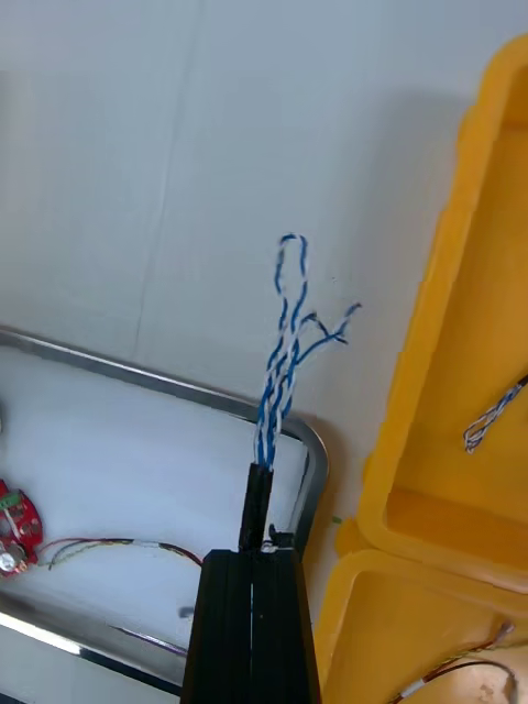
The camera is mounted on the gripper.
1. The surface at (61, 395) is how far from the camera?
approx. 37.0 centimeters
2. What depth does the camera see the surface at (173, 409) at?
approx. 35.4 centimeters
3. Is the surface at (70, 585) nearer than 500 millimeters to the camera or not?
yes
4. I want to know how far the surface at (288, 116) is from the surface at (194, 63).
approx. 8.3 centimeters
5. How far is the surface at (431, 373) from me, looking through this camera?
approx. 31.6 centimeters
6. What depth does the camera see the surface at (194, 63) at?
approx. 32.2 centimeters
